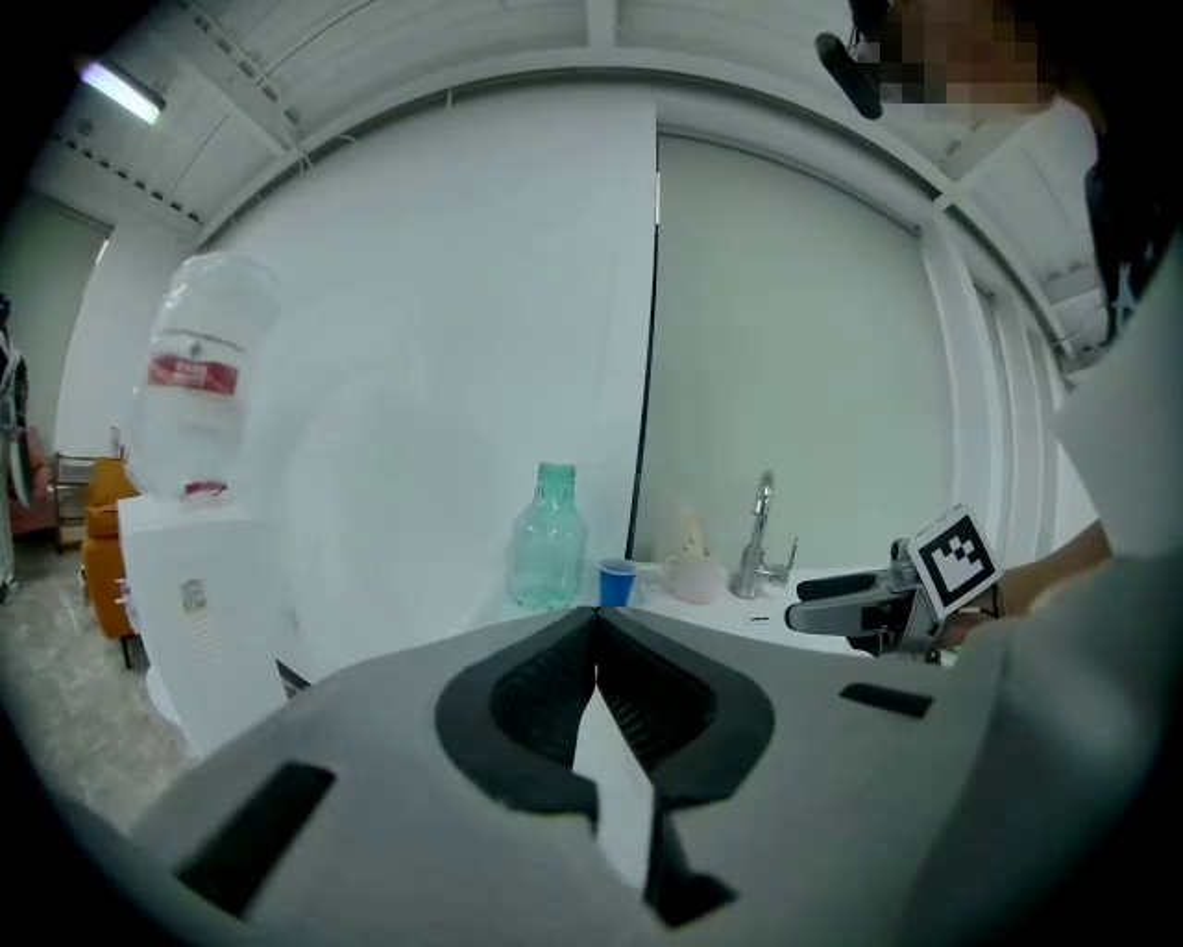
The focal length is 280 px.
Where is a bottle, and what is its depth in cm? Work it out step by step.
Pixel: (548, 548)
Edges: (514, 533), (584, 539)
Size in the image = √((584 - 514)² + (539 - 533)²) = 70 px
True size ≈ 11.6 cm
Depth = focal length × true size / size in the image = 280 × 11.6 / 70 = 46.4 cm
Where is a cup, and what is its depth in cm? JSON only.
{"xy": [618, 574], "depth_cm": 45.7}
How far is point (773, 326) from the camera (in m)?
0.725
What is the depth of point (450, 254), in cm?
61.1
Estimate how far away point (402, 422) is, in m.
0.605
